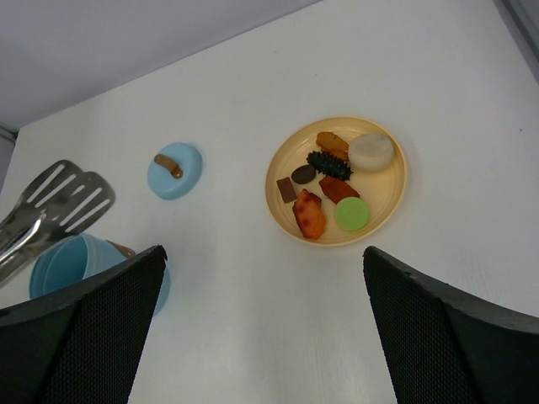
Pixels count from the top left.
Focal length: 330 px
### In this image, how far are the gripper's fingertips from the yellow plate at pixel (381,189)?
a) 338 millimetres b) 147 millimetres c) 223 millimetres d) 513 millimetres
a

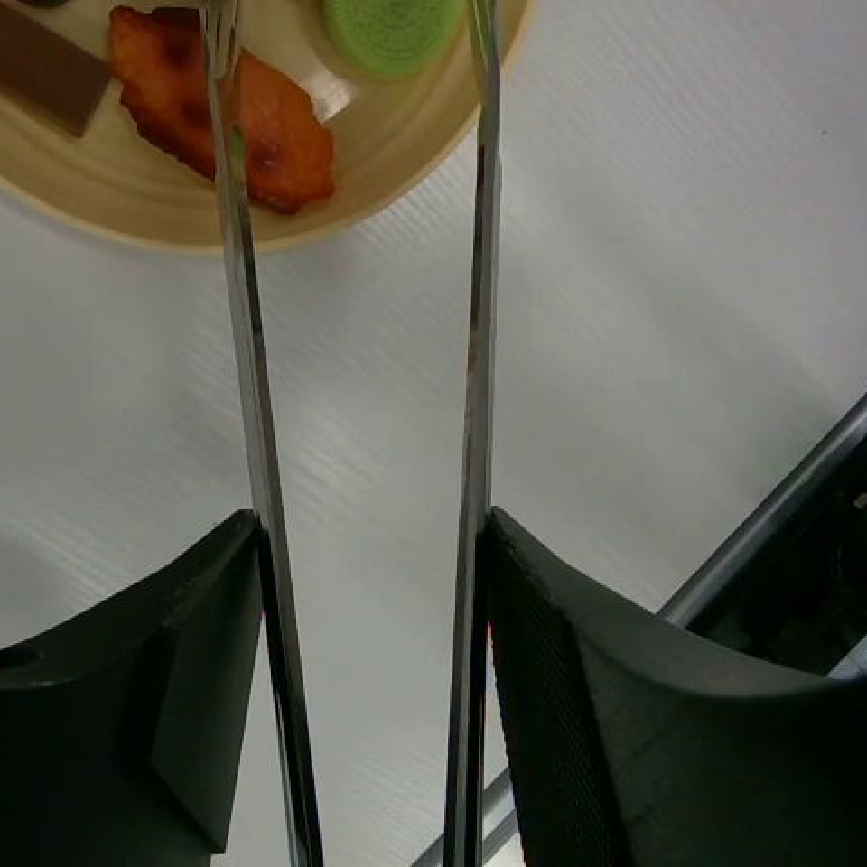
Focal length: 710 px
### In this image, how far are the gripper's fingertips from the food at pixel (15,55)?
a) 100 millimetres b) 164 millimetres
b

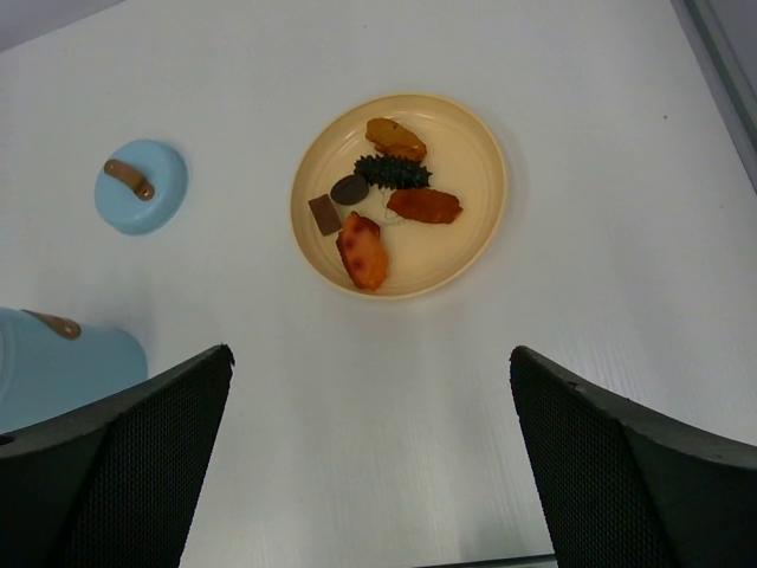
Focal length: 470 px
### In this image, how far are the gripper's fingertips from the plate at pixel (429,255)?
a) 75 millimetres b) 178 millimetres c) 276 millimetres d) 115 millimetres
c

